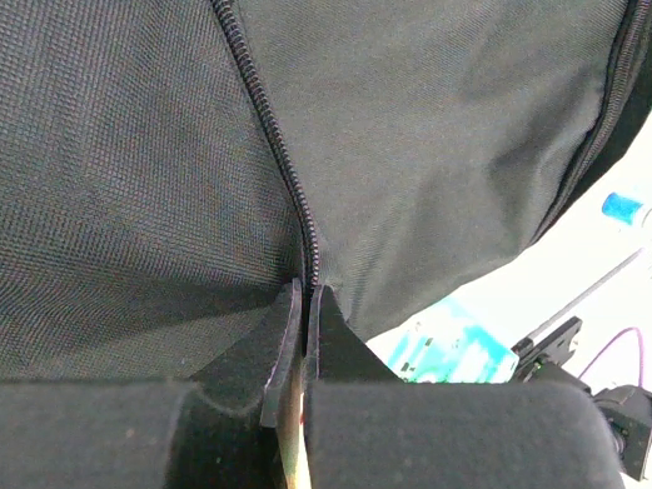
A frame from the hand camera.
Tell me which of the spot at x=240, y=244 and the spot at x=197, y=59 sits nearer to the lens. Reply in plain English.
Weighing the spot at x=240, y=244 against the spot at x=197, y=59 for camera distance, the nearer is the spot at x=197, y=59.
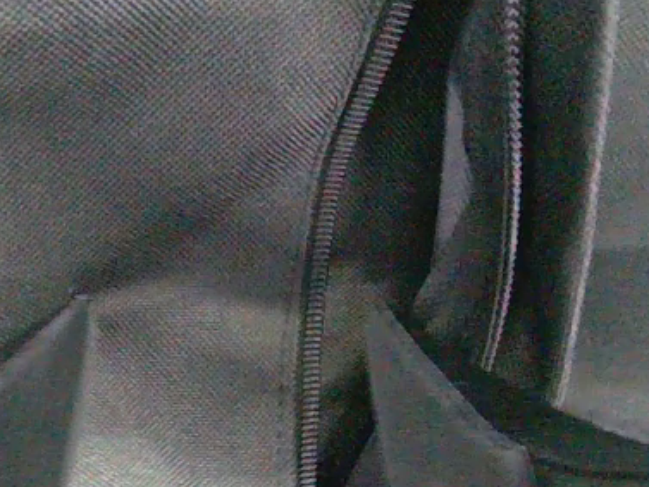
Tell me which of the spot at x=181, y=145 and the spot at x=587, y=296 sits nearer to the lens. Reply in plain English.
Weighing the spot at x=181, y=145 against the spot at x=587, y=296 for camera distance, the nearer is the spot at x=181, y=145.
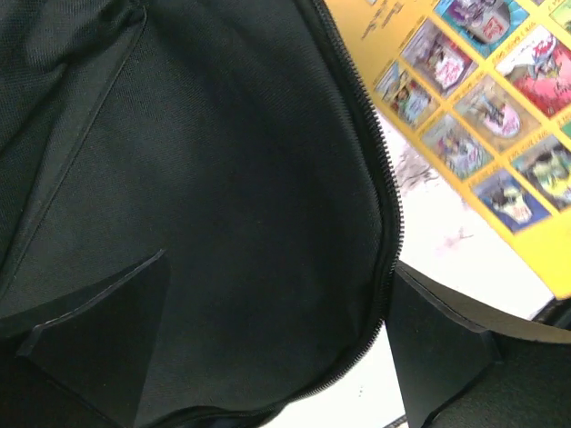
Tell me which of the spot at x=539, y=338 and the spot at x=485, y=33 sits nearer to the lens. Reply in plain English.
Weighing the spot at x=539, y=338 against the spot at x=485, y=33 for camera distance, the nearer is the spot at x=539, y=338.
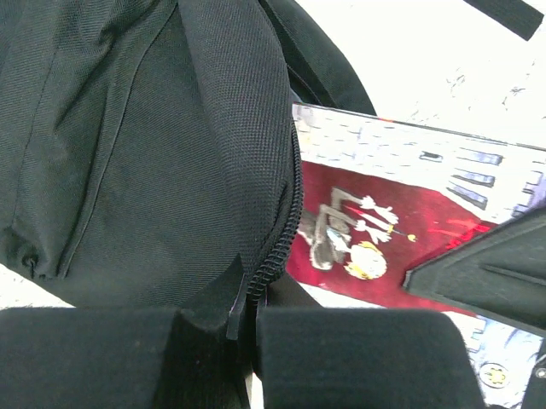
Tell me which of the spot at x=479, y=174 and the spot at x=461, y=26 sits nearer to the lens. Reply in plain English.
Weighing the spot at x=479, y=174 against the spot at x=461, y=26 for camera distance, the nearer is the spot at x=479, y=174.
